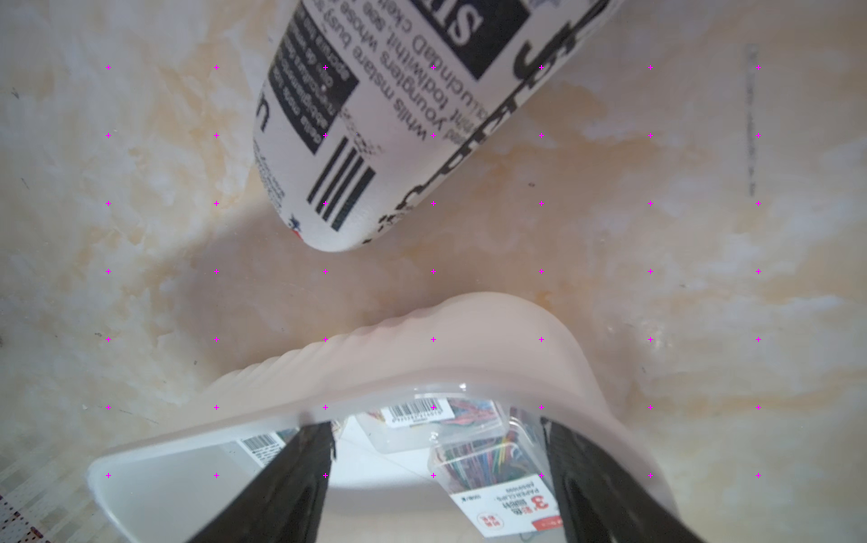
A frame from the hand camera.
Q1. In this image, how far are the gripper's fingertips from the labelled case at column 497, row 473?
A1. 3.2 inches.

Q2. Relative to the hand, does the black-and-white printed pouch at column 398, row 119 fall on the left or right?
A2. Left.

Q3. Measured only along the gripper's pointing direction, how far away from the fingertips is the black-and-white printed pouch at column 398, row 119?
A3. 1.0 inches.

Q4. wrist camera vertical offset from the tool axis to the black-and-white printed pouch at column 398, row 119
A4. Up 3.3 inches.

